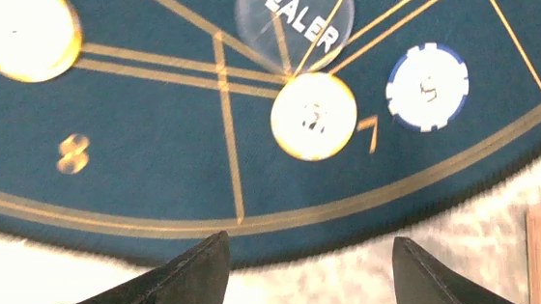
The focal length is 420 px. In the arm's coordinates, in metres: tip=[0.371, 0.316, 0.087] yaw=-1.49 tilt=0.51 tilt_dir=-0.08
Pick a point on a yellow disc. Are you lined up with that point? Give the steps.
Yellow disc: pixel (17, 21)
Going straight down, the gripper lands at: (302, 179)
Offset right in the image ≈ -0.117 m
Offset up in the image ≈ 0.076 m
Image right, in the arm's axes = (cos(yaw), sin(yaw)) = (cos(-1.49), sin(-1.49)) = (0.081, -0.997)
Image up, in the arm's axes = (-sin(yaw), cos(yaw)) = (0.997, 0.081)
Move = offset right · image right + offset up · image up = -0.117 · (0.081, -0.997) + 0.076 · (0.997, 0.081) = (0.066, 0.123) m
Target = tip + move = (0.371, 0.316) + (0.066, 0.123) = (0.437, 0.439) m
Distance to move = √(0.066² + 0.123²) = 0.140 m
Lined up (within 0.02 m)? 0.140 ≥ 0.02, so no
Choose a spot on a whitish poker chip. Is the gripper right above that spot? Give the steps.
Whitish poker chip: pixel (427, 87)
Going straight down, the gripper lands at: (302, 179)
Offset right in the image ≈ 0.061 m
Offset up in the image ≈ 0.045 m
Image right, in the arm's axes = (cos(yaw), sin(yaw)) = (cos(-1.49), sin(-1.49)) = (0.081, -0.997)
Image up, in the arm's axes = (-sin(yaw), cos(yaw)) = (0.997, 0.081)
Move = offset right · image right + offset up · image up = 0.061 · (0.081, -0.997) + 0.045 · (0.997, 0.081) = (0.050, -0.057) m
Target = tip + move = (0.371, 0.316) + (0.050, -0.057) = (0.421, 0.259) m
Distance to move = √(0.050² + (-0.057)²) = 0.076 m
Lined up (within 0.02 m)? 0.076 ≥ 0.02, so no
